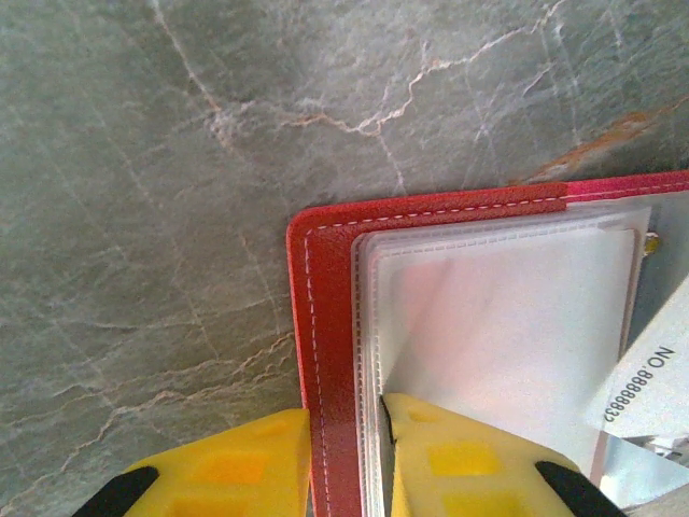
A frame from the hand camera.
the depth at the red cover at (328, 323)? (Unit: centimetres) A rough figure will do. The depth is 9 cm.
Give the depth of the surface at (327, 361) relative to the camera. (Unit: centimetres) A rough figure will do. The camera is 9 cm from the surface at (327, 361).
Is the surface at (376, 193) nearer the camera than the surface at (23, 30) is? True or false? false
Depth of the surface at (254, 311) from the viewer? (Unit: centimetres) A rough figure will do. Its depth is about 9 cm.
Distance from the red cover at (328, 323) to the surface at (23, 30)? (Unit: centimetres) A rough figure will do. ~7 cm
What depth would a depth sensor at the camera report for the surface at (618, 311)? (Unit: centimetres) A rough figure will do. Depth: 10 cm.
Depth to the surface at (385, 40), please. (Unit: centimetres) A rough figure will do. The depth is 7 cm.
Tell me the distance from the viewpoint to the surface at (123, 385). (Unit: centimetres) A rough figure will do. Roughly 8 cm from the viewpoint.
